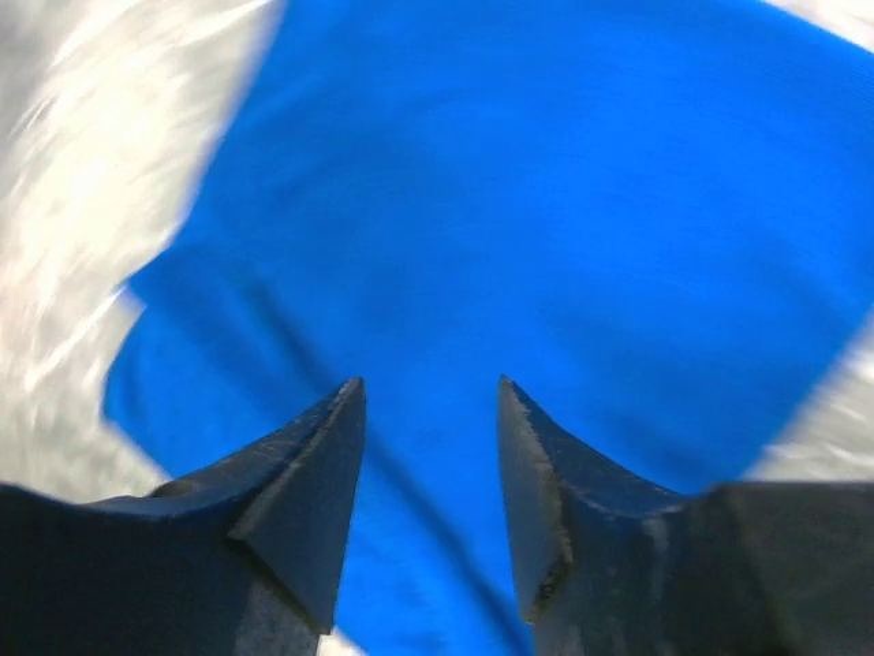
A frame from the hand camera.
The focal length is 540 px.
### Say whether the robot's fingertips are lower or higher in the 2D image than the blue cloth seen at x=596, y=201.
The robot's fingertips are lower in the 2D image.

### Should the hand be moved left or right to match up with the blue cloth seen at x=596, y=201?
Right for the blue cloth seen at x=596, y=201.

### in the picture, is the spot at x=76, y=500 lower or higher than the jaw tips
In the picture, the spot at x=76, y=500 appears lower than the jaw tips.

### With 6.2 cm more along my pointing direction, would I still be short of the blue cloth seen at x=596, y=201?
Yes

